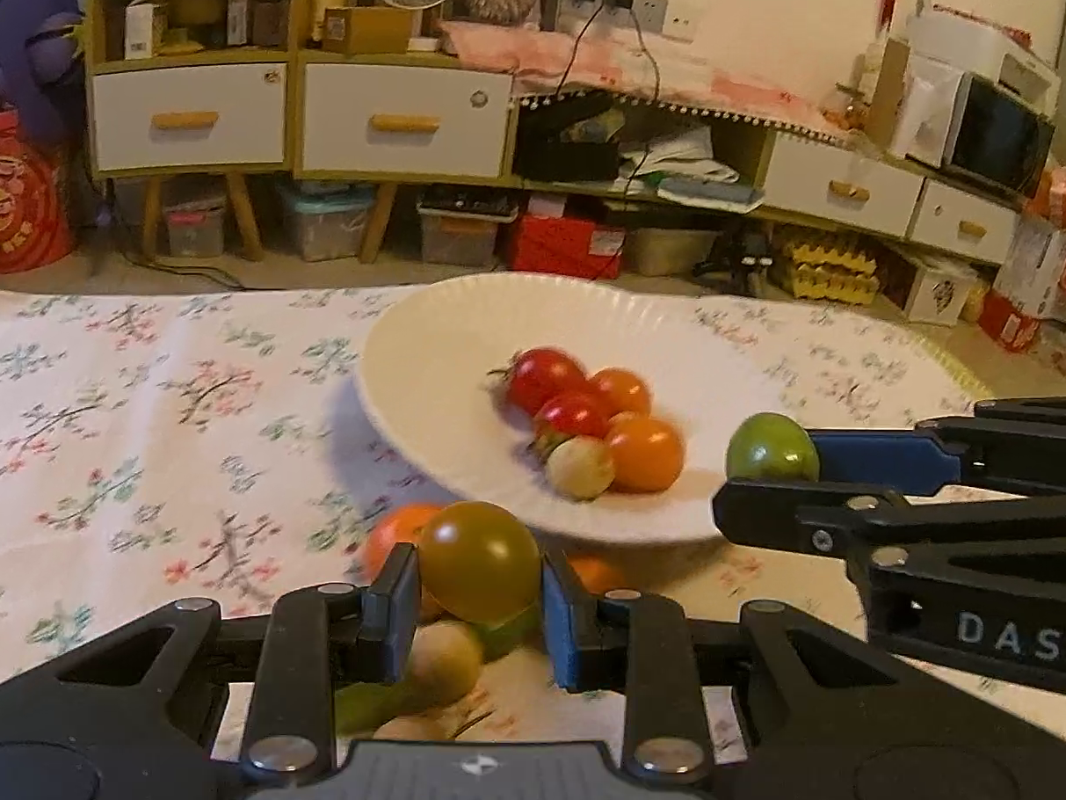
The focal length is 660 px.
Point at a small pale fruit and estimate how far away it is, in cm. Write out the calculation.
Position in the image: (579, 467)
Opposite edges: (554, 490), (607, 448)
Span in pixels = √((607 − 554)² + (490 − 448)²) = 68 px
Real span ≈ 2.7 cm
Distance = focal length × real span ÷ span in pixels = 660 × 2.7 ÷ 68 = 26.2 cm
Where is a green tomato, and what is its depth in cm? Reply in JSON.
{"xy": [772, 447], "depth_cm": 16.3}
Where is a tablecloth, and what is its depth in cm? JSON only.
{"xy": [59, 427], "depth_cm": 28.6}
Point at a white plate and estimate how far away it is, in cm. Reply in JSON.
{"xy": [445, 357], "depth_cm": 33.4}
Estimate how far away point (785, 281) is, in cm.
137.4
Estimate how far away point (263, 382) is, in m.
0.338
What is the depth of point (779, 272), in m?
1.395
